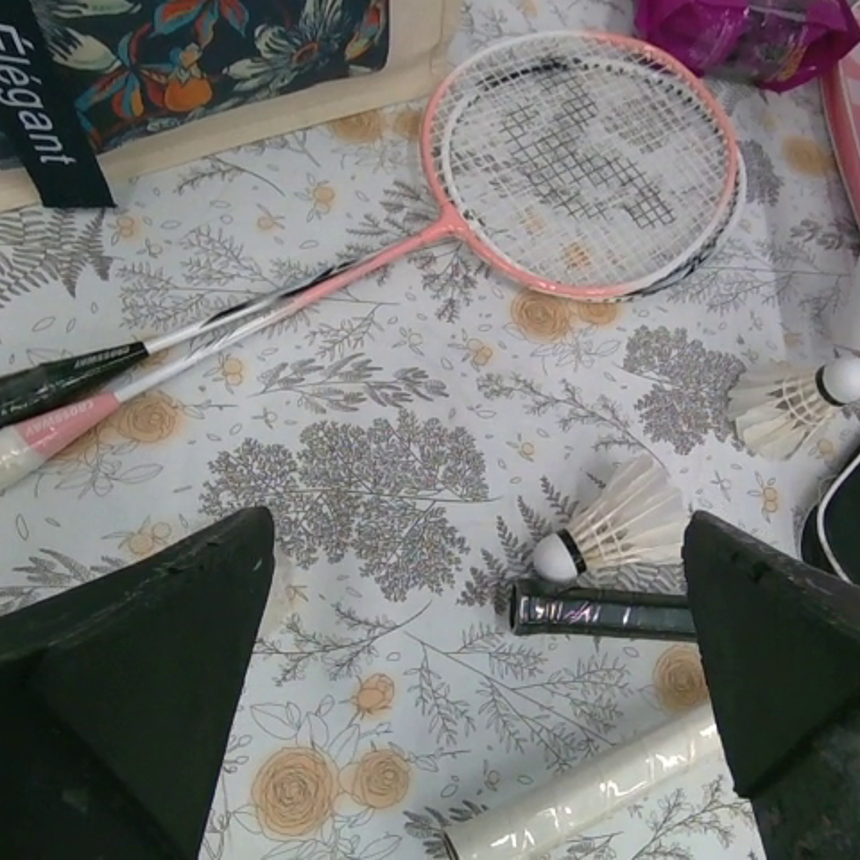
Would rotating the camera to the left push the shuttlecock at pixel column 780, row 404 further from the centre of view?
yes
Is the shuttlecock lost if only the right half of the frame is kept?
no
